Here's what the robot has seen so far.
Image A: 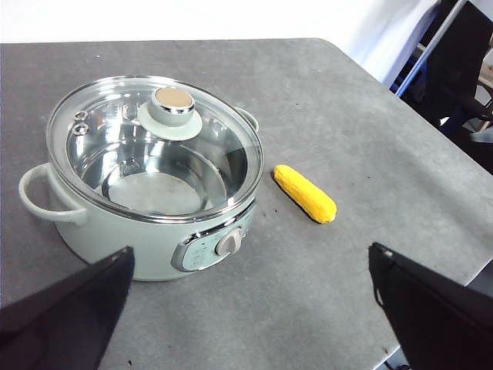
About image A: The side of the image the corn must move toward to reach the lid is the left.
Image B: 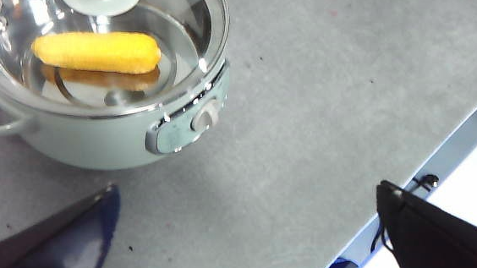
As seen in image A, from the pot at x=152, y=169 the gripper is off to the right.
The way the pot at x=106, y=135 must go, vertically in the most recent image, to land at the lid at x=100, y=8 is up.
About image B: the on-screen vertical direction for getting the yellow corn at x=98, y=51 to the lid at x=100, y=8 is up
